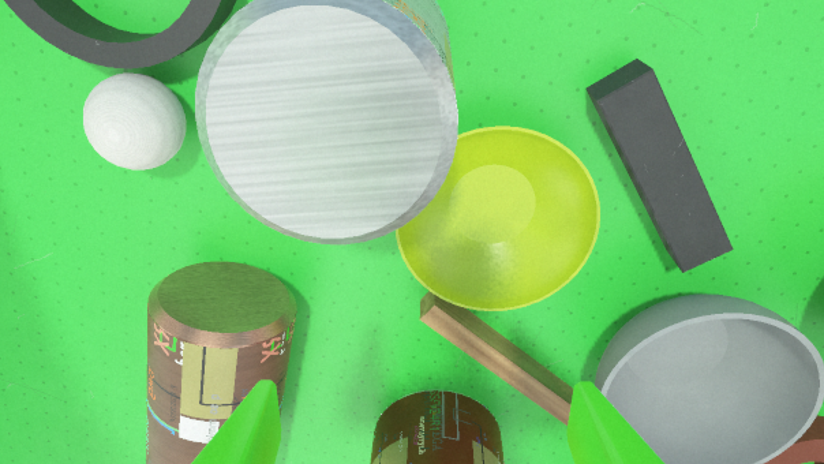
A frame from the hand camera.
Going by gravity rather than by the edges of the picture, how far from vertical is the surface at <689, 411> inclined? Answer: 41°
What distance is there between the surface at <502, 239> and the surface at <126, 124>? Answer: 17.2 cm
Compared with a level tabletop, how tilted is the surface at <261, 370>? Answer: 48°
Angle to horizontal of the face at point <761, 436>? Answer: 80°
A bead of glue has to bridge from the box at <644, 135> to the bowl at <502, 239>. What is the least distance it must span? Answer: 1.5 cm
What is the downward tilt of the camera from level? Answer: 64°
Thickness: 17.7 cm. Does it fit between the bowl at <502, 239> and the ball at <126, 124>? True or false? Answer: false
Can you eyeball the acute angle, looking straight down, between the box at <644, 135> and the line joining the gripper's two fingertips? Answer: 57°
